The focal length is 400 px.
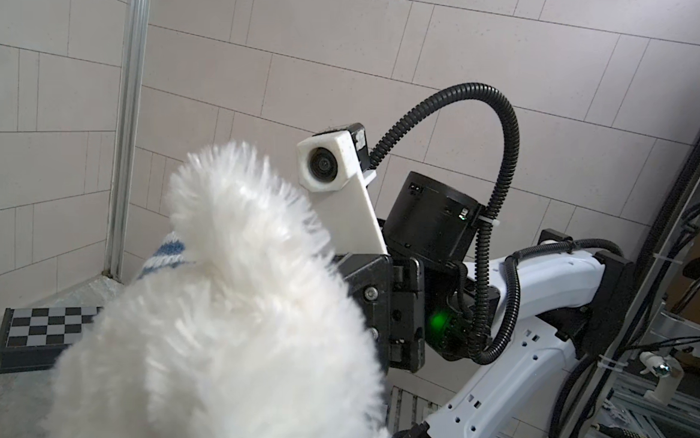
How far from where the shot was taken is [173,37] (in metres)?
0.817

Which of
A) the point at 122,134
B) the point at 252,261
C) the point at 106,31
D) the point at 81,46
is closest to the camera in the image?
the point at 252,261

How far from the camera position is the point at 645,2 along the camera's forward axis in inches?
27.36

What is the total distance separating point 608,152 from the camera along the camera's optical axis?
0.737m

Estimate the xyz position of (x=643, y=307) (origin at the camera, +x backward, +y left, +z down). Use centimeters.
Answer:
(-73.2, -44.7, 13.2)

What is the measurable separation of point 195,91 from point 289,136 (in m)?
0.233

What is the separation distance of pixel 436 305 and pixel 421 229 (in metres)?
0.069

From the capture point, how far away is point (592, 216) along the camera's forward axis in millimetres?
758

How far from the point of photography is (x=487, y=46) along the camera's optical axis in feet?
2.419

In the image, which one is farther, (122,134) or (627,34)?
(122,134)

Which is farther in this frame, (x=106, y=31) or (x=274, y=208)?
(x=106, y=31)

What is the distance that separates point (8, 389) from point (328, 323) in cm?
71.1

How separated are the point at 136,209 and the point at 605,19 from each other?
959mm

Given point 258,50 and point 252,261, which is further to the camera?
point 258,50

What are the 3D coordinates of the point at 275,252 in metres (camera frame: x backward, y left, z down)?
(-0.086, 0.017, 0.007)

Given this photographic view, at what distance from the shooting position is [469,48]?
741mm

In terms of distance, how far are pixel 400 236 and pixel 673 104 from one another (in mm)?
601

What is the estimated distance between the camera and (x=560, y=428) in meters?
0.805

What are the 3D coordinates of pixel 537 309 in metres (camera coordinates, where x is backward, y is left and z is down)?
(-0.448, -0.181, 0.086)

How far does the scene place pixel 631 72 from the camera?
0.714 meters

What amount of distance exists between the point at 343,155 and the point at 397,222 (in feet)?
0.338

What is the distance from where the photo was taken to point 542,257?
488 mm

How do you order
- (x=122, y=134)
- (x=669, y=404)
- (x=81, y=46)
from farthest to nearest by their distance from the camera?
(x=669, y=404) > (x=122, y=134) > (x=81, y=46)
